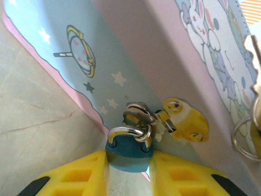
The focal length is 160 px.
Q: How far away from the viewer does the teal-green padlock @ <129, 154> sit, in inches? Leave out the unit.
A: 3.1
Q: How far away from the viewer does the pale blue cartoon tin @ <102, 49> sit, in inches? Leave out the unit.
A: 2.4
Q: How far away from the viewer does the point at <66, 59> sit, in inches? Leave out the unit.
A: 3.0
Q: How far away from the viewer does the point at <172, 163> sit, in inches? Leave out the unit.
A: 2.9
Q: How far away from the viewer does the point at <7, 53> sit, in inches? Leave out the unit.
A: 3.2
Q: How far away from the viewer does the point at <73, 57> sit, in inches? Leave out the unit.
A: 2.9
